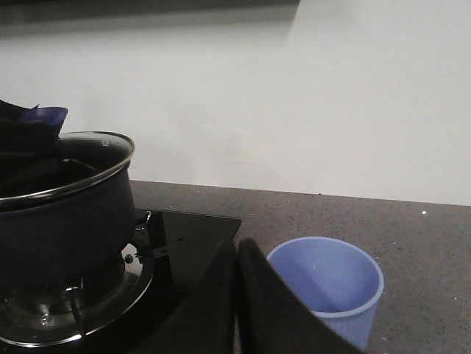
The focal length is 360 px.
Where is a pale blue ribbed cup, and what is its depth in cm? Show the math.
Location: (331, 274)
Edge pixels: (291, 240), (374, 314)
Apparent size = √((374 - 291)² + (314 - 240)²) = 111 px
Actual size ≈ 8.2 cm
Depth = focal length · actual size / apparent size = 360 · 8.2 / 111 = 26.6 cm
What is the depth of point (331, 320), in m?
0.220
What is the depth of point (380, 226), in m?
0.483
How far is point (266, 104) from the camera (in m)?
0.547
